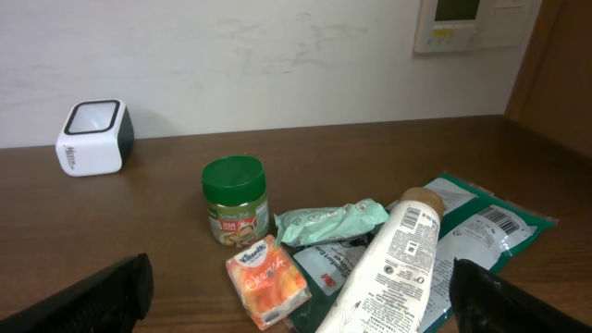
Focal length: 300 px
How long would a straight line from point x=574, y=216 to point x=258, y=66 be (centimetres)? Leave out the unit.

52.2

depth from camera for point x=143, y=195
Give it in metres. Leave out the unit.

0.425

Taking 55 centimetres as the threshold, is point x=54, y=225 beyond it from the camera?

no

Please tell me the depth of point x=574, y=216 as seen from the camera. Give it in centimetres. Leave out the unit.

36.3

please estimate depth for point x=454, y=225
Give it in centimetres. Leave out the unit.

32.5

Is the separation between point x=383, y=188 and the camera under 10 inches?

no

